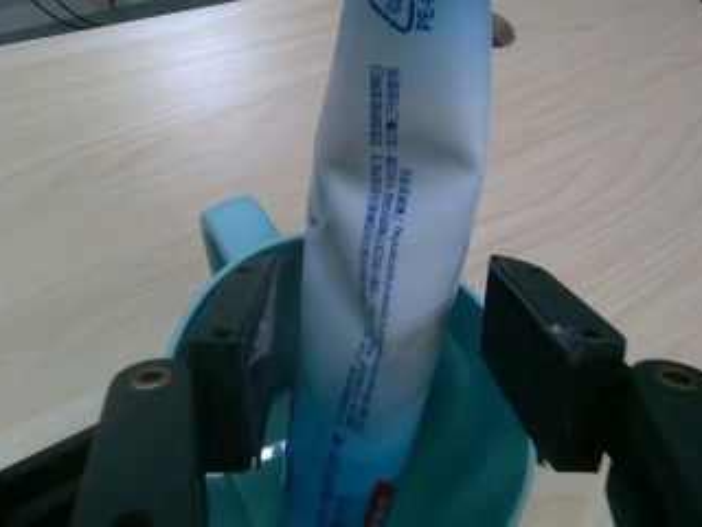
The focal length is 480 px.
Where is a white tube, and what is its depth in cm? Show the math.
Pixel: (404, 124)
Opposite edges: (305, 253), (459, 271)
Size in pixels = sqrt((459 - 305)^2 + (271 - 253)^2) = 155 px
Physical size ≈ 2.7 cm
Distance = focal length * physical size / size in pixels = 480 * 2.7 / 155 = 8.4 cm
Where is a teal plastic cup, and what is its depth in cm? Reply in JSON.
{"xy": [466, 479], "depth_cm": 12.8}
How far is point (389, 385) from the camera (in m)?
0.10
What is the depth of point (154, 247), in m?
0.23
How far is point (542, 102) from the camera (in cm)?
33.5
